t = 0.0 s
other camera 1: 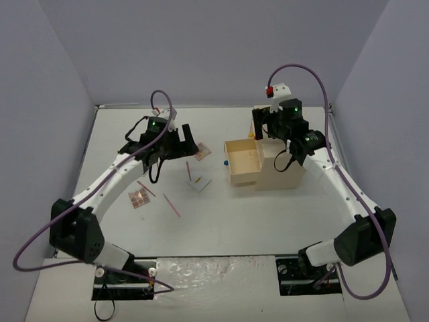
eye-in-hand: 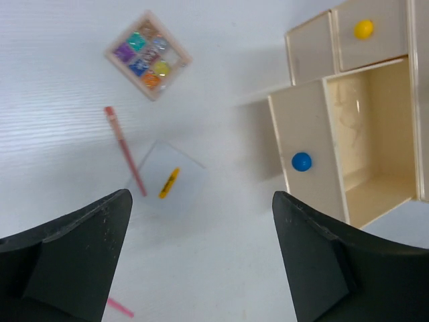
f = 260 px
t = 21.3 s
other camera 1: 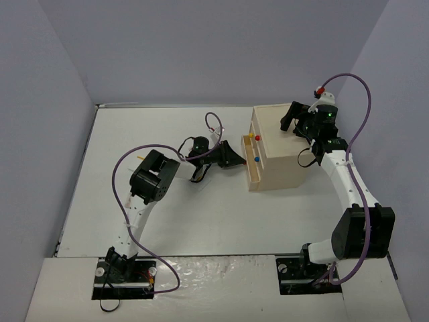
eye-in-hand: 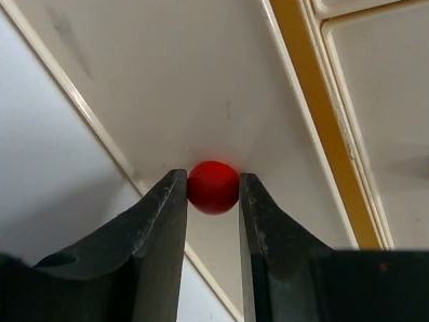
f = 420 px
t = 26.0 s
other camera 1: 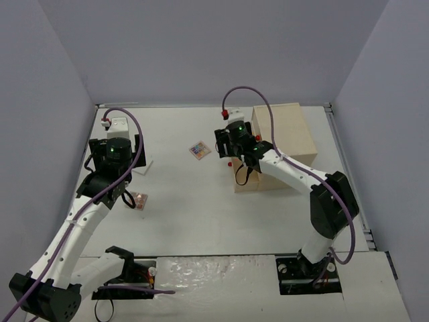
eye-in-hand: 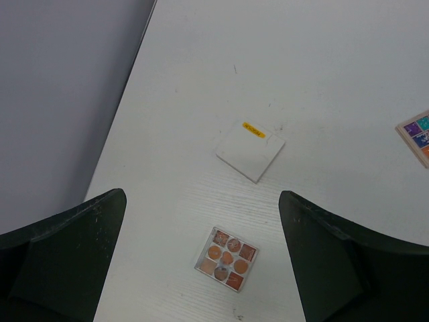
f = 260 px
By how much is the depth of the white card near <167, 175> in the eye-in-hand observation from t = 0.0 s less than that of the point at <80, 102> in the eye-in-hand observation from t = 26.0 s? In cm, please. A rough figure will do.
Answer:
12 cm
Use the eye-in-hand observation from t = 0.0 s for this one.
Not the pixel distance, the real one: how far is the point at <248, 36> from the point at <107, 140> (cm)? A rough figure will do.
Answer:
23 cm
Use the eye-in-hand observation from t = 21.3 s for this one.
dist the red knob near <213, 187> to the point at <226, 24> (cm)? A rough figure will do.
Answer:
6 cm
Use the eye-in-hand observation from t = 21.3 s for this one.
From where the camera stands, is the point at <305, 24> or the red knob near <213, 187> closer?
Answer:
The point at <305, 24>
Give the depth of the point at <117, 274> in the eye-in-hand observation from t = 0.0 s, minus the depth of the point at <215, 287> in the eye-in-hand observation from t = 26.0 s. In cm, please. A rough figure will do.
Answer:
-6 cm
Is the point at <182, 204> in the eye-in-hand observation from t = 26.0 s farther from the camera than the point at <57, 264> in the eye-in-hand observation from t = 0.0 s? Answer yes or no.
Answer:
Yes
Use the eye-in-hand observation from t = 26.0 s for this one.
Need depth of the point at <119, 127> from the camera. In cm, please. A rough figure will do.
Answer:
46 cm
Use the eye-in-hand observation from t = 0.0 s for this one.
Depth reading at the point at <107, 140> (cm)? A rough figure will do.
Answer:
28 cm
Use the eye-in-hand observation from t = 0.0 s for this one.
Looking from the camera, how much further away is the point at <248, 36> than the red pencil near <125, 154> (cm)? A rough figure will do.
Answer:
6 cm
